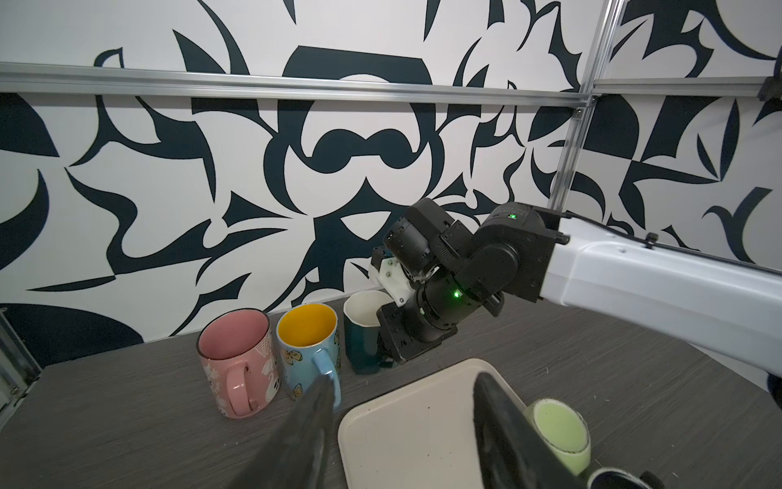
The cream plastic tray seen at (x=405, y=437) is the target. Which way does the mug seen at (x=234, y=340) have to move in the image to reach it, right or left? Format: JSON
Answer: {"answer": "right"}
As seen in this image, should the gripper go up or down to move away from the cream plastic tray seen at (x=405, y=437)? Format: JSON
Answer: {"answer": "up"}
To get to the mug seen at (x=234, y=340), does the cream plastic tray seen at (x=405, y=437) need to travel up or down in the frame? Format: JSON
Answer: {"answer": "up"}
